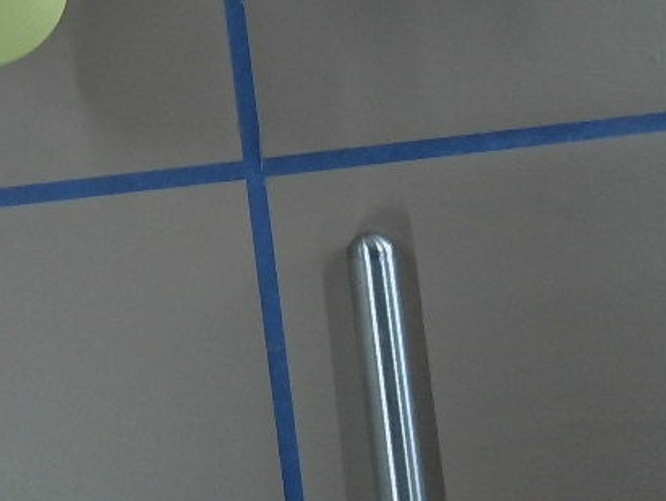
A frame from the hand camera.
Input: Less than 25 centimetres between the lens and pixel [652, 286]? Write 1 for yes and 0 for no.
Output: 0
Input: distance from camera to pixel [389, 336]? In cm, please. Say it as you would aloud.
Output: thirty-eight centimetres
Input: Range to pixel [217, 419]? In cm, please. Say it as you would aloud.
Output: thirty-nine centimetres
